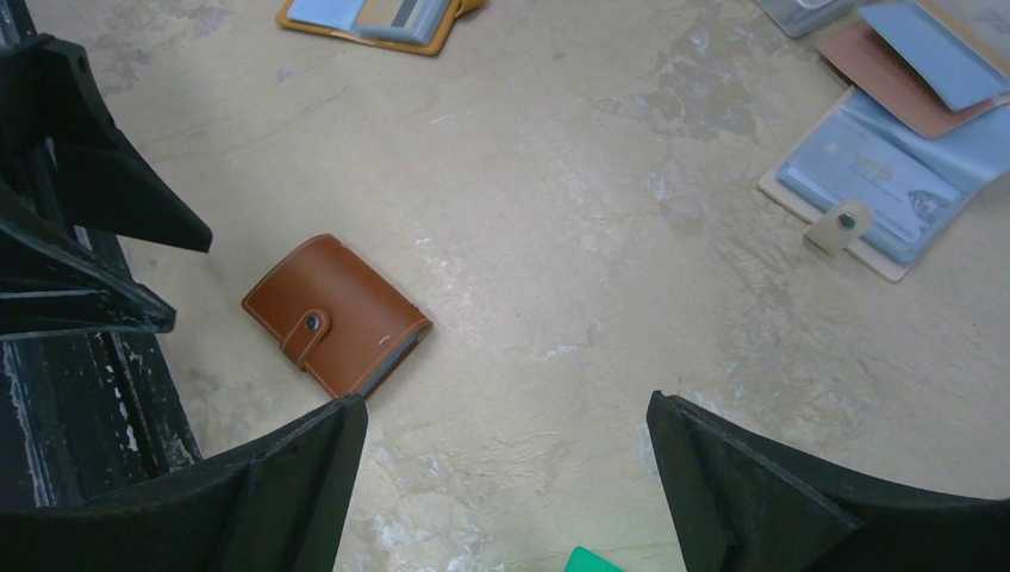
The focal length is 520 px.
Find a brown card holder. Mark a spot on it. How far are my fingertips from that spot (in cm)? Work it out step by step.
Where the fingertips would meet: pixel (505, 419), depth ~ 14.6 cm
Brown card holder: pixel (345, 324), depth ~ 32.8 cm
Ahead = object depth - fingertip depth = 32.8 - 14.6 = 18.2 cm
Right of the fingertips ~ -10.4 cm
Down from the fingertips ~ -1.5 cm
Total distance = sqrt(ahead**2 + right**2 + down**2) = sqrt(18.2**2 + (-10.4)**2 + (-1.5)**2) = 21.0 cm
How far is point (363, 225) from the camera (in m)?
0.380
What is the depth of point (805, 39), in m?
0.384
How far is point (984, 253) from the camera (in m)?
0.317
